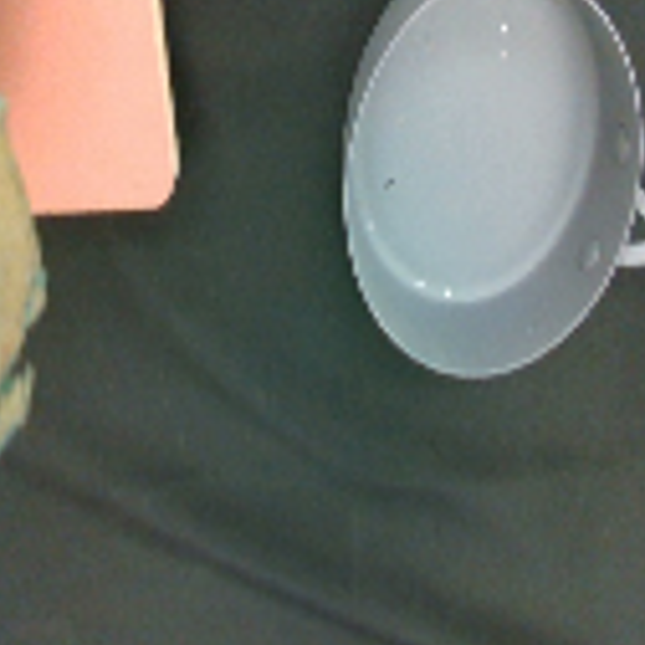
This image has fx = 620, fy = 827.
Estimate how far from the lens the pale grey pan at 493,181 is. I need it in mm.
273mm
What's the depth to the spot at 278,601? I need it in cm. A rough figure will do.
36cm
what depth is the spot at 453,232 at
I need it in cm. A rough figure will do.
28cm
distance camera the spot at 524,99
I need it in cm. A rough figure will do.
26cm
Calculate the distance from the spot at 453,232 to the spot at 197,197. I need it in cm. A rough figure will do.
11cm
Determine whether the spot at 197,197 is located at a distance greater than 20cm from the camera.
yes
